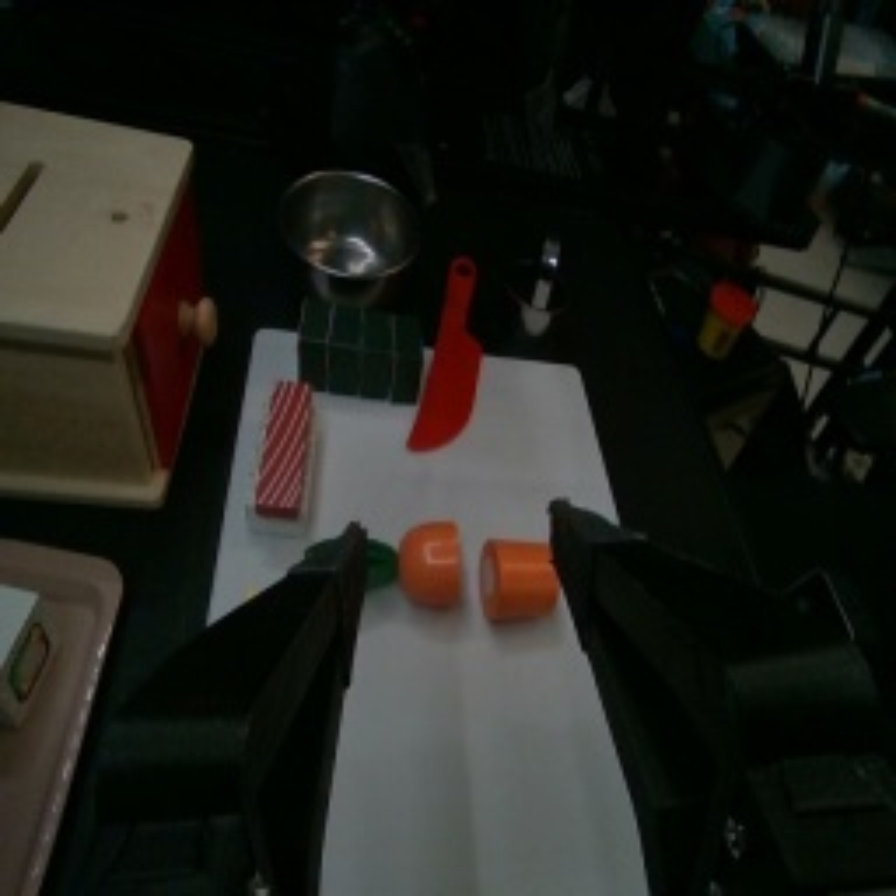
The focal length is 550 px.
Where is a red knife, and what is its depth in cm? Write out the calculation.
Position in the image: (449, 390)
Edges: (436, 353), (477, 363)
Apparent size = √((477 − 436)² + (363 − 353)²) = 42 px
Actual size ≈ 3.4 cm
Depth = focal length × actual size ÷ apparent size = 550 × 3.4 ÷ 42 = 44.5 cm
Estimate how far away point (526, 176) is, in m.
0.618
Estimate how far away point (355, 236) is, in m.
0.502
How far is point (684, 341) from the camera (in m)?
0.821
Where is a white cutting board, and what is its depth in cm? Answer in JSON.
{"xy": [477, 757], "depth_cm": 29.7}
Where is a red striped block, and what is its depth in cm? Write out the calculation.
Position in the image: (281, 484)
Edges: (264, 448), (309, 453)
Apparent size = √((309 − 264)² + (453 − 448)²) = 45 px
Actual size ≈ 2.7 cm
Depth = focal length × actual size ÷ apparent size = 550 × 2.7 ÷ 45 = 33.0 cm
